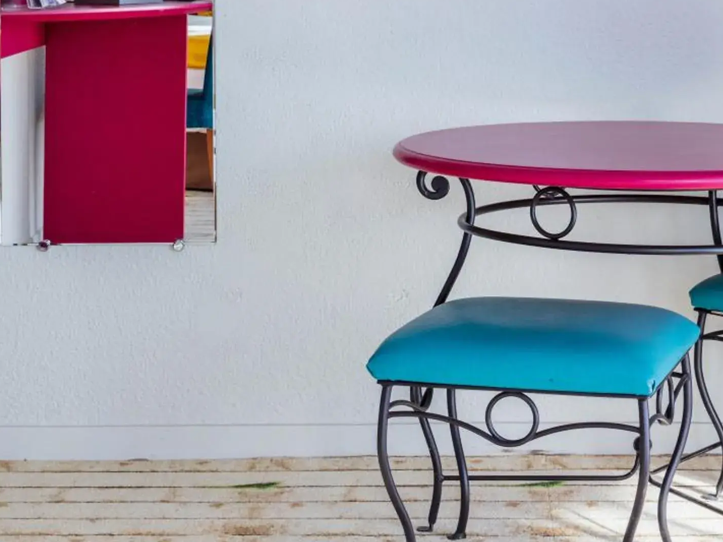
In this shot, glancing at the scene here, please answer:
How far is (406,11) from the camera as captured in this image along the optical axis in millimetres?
2916

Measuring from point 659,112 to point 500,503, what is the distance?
2.88 ft

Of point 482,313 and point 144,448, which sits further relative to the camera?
point 144,448

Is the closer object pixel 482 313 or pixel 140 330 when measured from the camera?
pixel 482 313

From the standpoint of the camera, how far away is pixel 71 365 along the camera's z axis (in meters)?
3.09

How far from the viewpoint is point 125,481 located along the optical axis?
2.96 metres

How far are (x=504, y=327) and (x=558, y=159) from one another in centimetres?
28

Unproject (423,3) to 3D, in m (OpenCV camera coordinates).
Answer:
(0.13, -0.56, 2.91)

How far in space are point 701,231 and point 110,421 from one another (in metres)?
1.34

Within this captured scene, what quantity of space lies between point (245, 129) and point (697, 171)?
1.19m

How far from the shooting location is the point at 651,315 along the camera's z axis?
7.70ft

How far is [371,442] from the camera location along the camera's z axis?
10.0ft

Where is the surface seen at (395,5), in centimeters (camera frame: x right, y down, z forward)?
(7, -56, 292)

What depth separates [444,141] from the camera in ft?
8.25

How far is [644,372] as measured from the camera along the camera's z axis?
6.86 ft

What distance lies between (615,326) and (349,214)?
900mm

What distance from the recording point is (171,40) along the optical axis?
2.96 meters

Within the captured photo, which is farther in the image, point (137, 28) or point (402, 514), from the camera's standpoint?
point (137, 28)

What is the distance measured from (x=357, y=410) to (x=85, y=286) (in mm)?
639

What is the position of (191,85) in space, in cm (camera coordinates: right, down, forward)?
(-36, -39, 298)

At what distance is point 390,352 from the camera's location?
2.22 meters
